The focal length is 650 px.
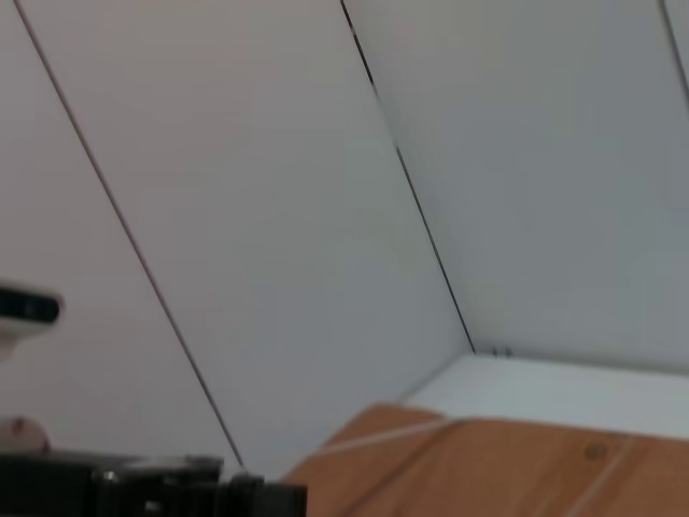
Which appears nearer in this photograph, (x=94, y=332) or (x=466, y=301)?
(x=94, y=332)

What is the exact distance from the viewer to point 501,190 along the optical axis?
0.84 metres

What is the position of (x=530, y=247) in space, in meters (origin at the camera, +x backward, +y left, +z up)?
(-0.844, -0.230, 0.017)

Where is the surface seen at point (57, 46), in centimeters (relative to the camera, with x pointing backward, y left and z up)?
(-66.5, 29.7, 21.5)

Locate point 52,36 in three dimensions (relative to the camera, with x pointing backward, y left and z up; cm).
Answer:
(-66.2, 30.1, 22.5)

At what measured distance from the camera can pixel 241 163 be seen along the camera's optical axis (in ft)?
2.57

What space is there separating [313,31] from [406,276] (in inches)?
13.90

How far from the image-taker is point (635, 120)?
67.2cm

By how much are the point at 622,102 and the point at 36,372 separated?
0.65 m

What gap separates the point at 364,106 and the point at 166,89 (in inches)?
10.72

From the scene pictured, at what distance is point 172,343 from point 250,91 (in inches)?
12.30

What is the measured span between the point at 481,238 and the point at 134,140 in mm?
464

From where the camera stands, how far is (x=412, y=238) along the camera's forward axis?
0.94 metres

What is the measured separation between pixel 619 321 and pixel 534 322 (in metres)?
0.12

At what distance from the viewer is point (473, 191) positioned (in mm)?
871

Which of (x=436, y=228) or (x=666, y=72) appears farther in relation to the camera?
(x=436, y=228)

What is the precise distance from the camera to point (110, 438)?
0.70 m

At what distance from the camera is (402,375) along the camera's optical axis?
3.053ft

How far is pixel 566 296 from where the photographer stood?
2.749 ft

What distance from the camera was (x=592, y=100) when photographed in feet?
2.30

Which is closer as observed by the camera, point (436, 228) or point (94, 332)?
point (94, 332)
